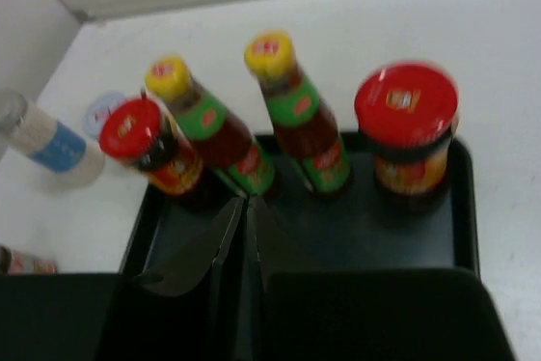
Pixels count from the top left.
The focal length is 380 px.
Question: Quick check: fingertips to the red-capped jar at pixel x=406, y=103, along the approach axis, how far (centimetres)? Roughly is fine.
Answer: 11 centimetres

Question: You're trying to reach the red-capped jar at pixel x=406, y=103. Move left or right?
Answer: right

